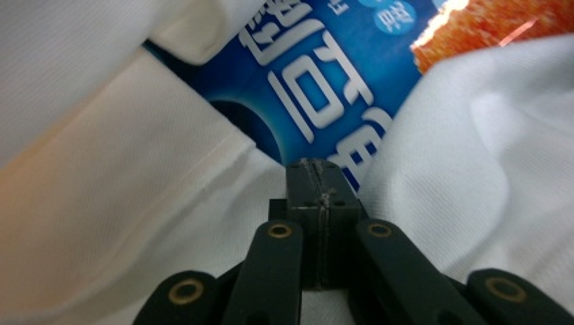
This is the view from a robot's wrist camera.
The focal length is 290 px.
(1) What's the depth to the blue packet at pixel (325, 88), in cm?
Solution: roughly 13.5 cm
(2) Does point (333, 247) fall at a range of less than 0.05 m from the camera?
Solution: no
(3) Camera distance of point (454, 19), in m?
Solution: roughly 0.123 m
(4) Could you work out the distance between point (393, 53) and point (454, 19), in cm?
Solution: roughly 2.7 cm
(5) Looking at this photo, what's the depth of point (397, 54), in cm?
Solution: roughly 12.9 cm
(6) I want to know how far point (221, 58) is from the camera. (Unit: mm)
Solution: roughly 149 mm
